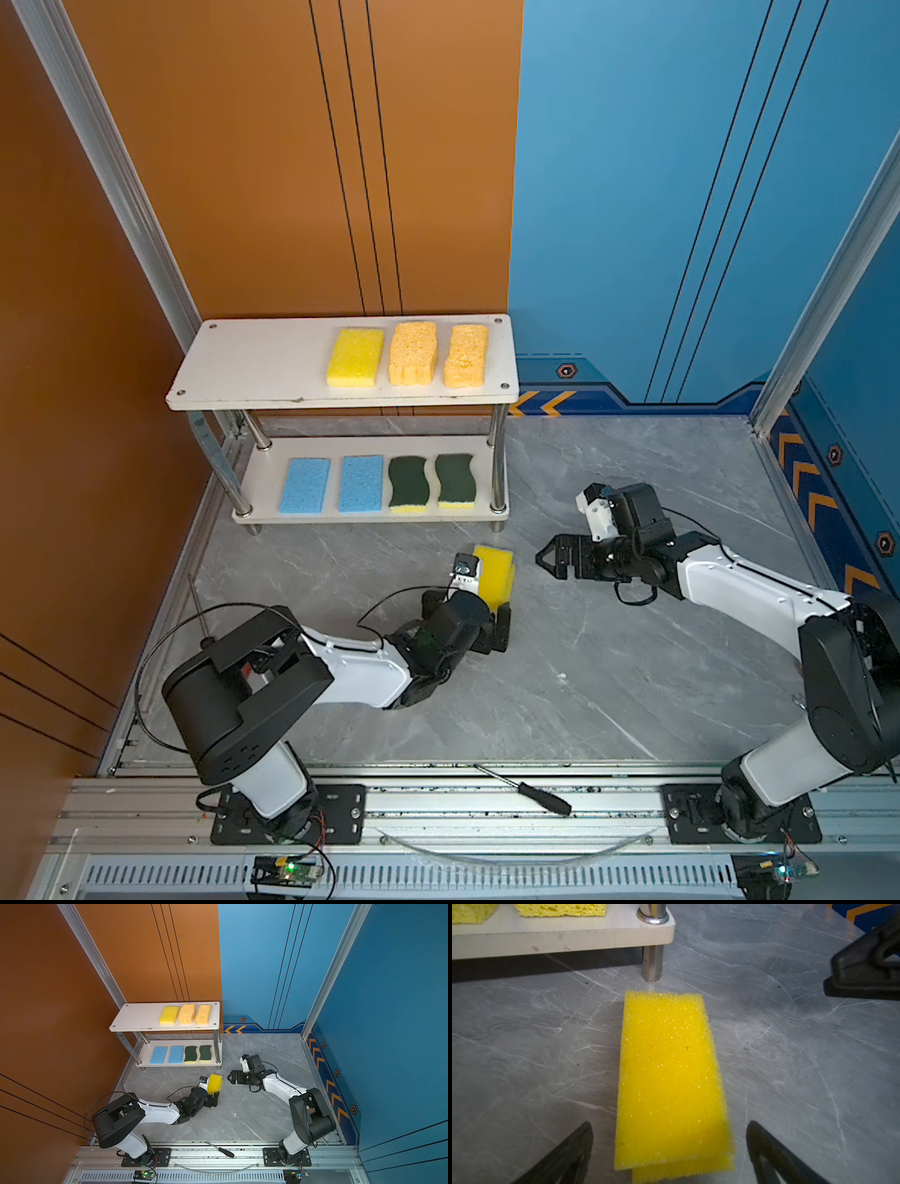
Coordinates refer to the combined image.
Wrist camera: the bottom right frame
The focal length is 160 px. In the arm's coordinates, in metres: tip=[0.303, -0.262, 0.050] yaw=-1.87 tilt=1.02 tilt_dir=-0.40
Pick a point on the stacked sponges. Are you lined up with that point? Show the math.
Stacked sponges: pixel (668, 1062)
Going straight down, the gripper lands at: (668, 1132)
Offset right in the picture: about -0.002 m
Offset up in the picture: about 0.039 m
Picture right, in the arm's axes = (cos(yaw), sin(yaw)) = (cos(-1.87), sin(-1.87)) = (-0.295, -0.956)
Picture up, in the arm's axes = (-sin(yaw), cos(yaw)) = (0.956, -0.295)
Move = offset right * picture right + offset up * picture up = -0.002 * (-0.295, -0.956) + 0.039 * (0.956, -0.295) = (0.038, -0.010) m
New position = tip + move = (0.303, -0.262) + (0.038, -0.010) = (0.341, -0.272) m
Length of the move = sqrt(0.038^2 + (-0.010)^2) = 0.039 m
Lined up (within 0.02 m)? 0.039 >= 0.02, so no
